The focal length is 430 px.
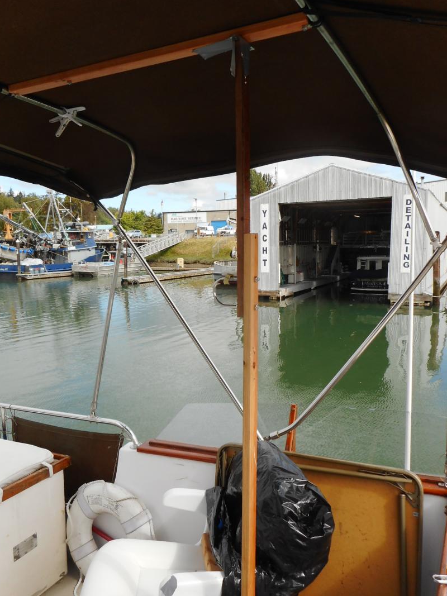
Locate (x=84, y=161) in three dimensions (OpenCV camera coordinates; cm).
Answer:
(-73, -72, 229)

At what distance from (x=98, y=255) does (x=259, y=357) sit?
2573 centimetres

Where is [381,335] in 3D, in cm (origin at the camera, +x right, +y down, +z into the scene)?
(436, 103, 1195)

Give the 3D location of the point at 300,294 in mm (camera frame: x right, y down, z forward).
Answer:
(3359, -150, 18956)

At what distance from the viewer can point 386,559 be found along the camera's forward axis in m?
1.47

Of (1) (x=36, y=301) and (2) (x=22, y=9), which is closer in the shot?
(2) (x=22, y=9)

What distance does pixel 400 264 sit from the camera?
14.7m

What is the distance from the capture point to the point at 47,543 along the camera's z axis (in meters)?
1.90

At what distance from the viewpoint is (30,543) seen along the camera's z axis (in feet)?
5.99

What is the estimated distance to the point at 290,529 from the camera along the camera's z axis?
47.4 inches

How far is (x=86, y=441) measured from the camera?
217 centimetres

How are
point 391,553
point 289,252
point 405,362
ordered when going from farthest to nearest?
point 289,252
point 405,362
point 391,553

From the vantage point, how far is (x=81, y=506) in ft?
6.19

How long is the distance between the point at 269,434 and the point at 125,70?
1531mm

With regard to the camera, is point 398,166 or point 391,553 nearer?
point 391,553

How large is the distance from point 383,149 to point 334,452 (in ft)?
4.65

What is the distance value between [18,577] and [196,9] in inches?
83.8

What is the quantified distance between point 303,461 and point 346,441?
1.12 meters

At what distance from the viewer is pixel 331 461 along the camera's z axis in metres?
1.57

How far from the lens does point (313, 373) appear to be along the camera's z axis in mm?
8606

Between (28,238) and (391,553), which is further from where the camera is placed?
(28,238)

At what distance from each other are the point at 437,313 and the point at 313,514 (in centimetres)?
1445

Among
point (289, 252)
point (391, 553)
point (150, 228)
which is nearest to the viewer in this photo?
point (391, 553)
